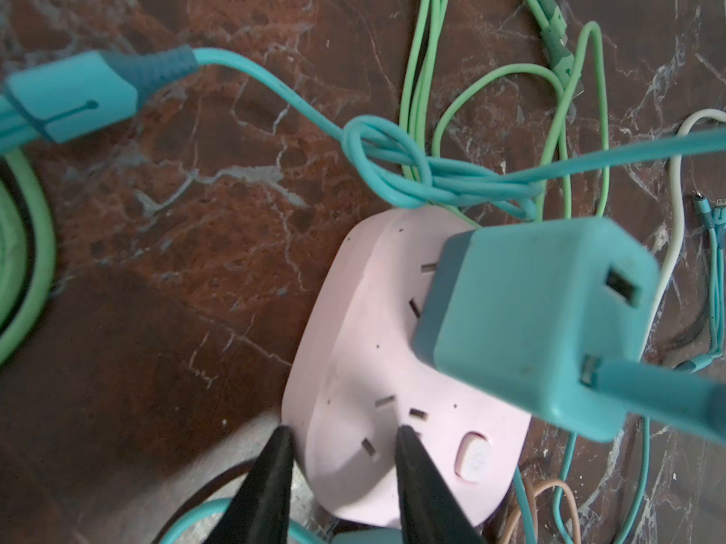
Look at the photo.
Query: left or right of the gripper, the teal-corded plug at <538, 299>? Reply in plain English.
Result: Measured against the claw, the teal-corded plug at <538, 299> lies right.
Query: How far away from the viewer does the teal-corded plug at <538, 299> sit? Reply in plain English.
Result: The teal-corded plug at <538, 299> appears at a camera distance of 6 centimetres.
